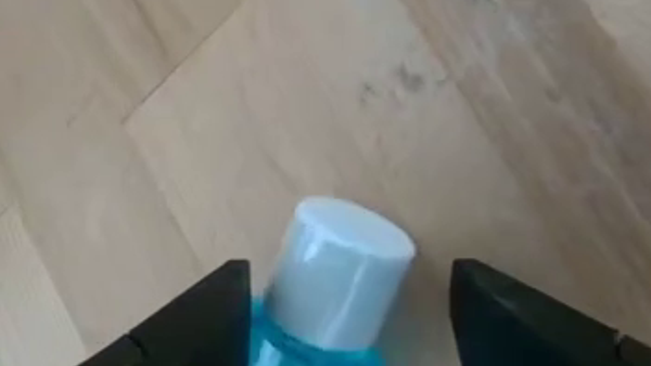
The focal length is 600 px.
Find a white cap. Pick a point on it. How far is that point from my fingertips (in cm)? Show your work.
Where the fingertips would meet: at (350, 281), depth ≈ 10.9 cm
White cap: at (349, 251), depth ≈ 10.1 cm
Ahead = object depth − fingertip depth = 10.1 − 10.9 = -0.8 cm
Right of the fingertips ≈ -0.1 cm
Down from the fingertips ≈ -0.6 cm
Distance = √(ahead² + right² + down²) = √((-0.8)² + (-0.1)² + (-0.6)²) = 1.0 cm
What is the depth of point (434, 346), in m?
0.11
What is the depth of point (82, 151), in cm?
15.1
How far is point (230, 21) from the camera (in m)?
0.13
